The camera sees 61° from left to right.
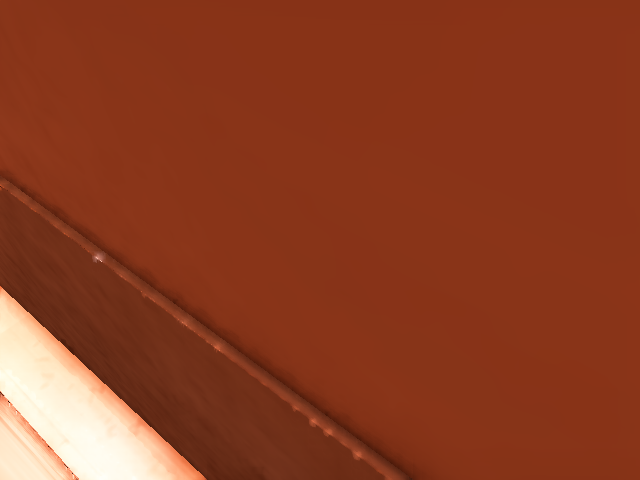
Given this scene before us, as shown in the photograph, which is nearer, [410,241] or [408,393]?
[410,241]

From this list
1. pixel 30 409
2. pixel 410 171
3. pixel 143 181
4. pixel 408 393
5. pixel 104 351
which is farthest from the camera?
pixel 30 409

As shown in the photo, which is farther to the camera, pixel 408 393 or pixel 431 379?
pixel 408 393

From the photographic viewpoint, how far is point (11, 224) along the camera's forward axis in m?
0.727

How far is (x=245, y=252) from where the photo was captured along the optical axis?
0.335 m

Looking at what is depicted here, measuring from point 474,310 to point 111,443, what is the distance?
936 mm

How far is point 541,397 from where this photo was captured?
0.231 meters

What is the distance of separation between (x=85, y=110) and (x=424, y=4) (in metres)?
0.283

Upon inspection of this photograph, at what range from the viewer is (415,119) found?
18.7 cm

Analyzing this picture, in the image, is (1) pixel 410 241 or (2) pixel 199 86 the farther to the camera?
(2) pixel 199 86

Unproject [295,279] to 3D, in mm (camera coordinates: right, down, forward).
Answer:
(-14, 23, 313)

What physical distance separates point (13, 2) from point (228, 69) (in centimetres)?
20.1

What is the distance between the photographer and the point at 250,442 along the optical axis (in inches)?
22.42

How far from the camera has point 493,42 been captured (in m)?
0.153

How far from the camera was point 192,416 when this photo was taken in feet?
2.259

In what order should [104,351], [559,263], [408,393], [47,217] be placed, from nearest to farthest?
[559,263]
[408,393]
[47,217]
[104,351]

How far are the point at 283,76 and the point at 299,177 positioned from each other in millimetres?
50

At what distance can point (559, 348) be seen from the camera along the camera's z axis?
0.207 m

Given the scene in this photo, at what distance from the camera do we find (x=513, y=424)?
256mm

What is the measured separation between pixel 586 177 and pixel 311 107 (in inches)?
4.23

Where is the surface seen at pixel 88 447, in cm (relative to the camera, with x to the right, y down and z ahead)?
(-41.8, 37.5, 97.3)

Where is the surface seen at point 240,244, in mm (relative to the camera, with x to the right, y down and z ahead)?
(-49, 3, 333)

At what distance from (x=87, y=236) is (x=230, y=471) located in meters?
0.389
